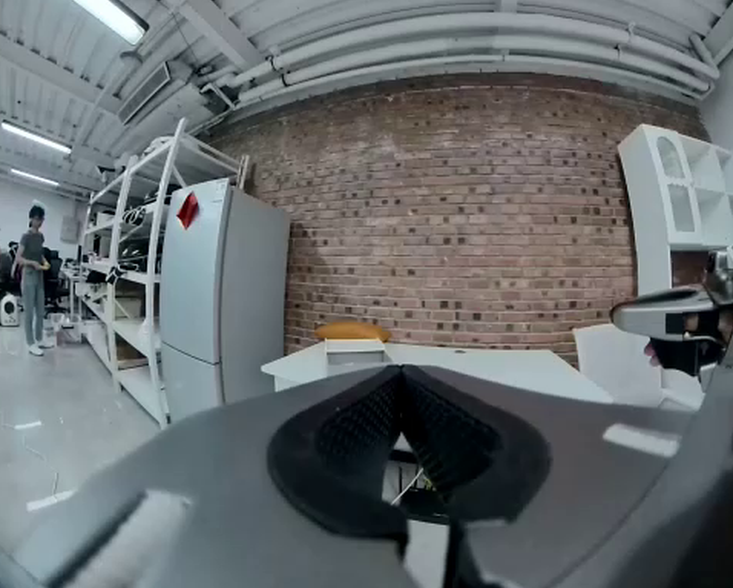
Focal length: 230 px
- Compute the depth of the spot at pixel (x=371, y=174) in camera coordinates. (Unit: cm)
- about 134.3 centimeters
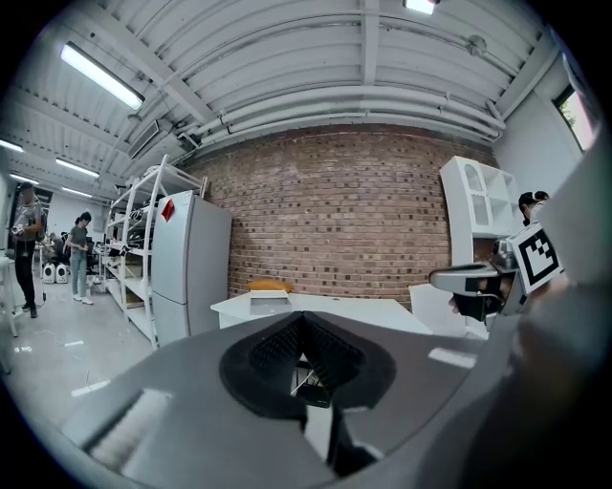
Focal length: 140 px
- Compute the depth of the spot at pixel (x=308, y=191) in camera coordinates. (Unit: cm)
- about 135.6 centimeters
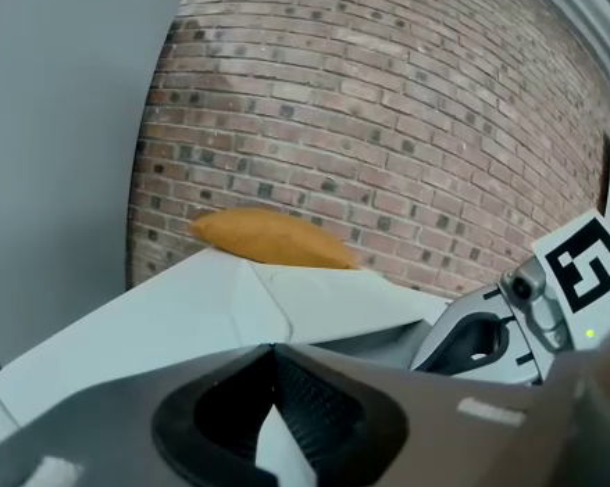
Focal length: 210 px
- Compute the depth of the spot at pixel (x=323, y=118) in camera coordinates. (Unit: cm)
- about 54.8 centimeters
